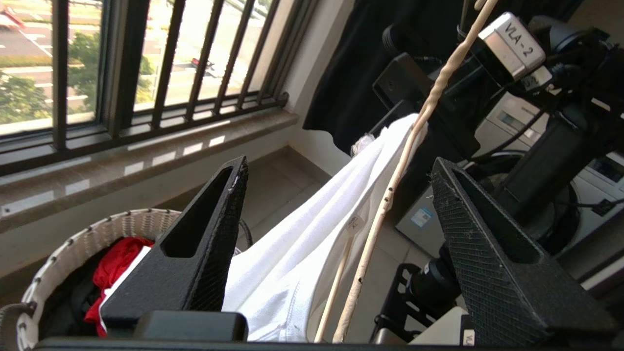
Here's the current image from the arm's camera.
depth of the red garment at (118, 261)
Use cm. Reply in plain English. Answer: The red garment at (118, 261) appears at a camera distance of 63 centimeters.
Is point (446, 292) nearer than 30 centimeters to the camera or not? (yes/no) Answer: No.
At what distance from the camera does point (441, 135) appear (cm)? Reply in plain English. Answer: Looking through the camera, point (441, 135) is about 30 centimeters away.
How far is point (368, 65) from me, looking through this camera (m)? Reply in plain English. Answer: The distance from the camera to point (368, 65) is 0.87 meters.
